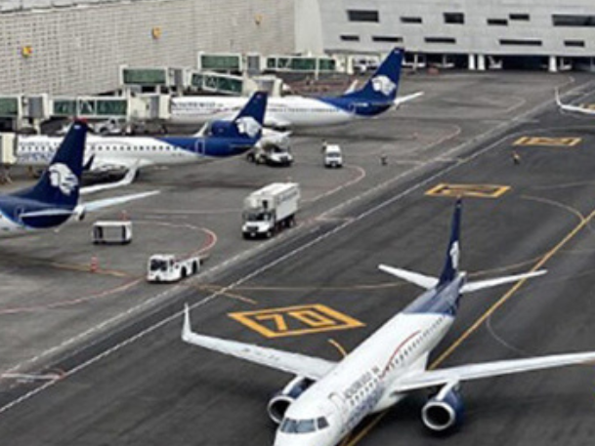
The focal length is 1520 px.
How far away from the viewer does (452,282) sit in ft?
237

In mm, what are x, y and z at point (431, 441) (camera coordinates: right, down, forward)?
(5384, 8818, 60918)

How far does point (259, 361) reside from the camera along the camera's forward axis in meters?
65.8

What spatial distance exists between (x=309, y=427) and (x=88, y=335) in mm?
26258

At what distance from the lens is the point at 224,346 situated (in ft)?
221

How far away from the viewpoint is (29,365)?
242 ft

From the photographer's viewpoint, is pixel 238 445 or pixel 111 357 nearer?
pixel 238 445

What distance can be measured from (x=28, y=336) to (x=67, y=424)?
49.1 ft

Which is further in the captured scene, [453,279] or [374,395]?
[453,279]

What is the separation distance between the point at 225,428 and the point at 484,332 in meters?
18.7

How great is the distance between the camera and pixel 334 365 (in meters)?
64.4

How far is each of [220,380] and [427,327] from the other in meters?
10.3

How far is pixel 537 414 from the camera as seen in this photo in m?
64.2

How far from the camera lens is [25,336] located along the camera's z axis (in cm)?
7907

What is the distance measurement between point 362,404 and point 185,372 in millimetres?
14837

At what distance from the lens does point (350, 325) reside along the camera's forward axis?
7969 centimetres

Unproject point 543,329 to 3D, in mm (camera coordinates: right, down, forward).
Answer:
(12654, 5487, 77474)

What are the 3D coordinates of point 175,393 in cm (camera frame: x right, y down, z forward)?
(-547, 769, 6881)

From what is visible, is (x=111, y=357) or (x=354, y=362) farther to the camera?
(x=111, y=357)

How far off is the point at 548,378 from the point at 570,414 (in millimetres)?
5245

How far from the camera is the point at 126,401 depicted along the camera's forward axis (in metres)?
67.9
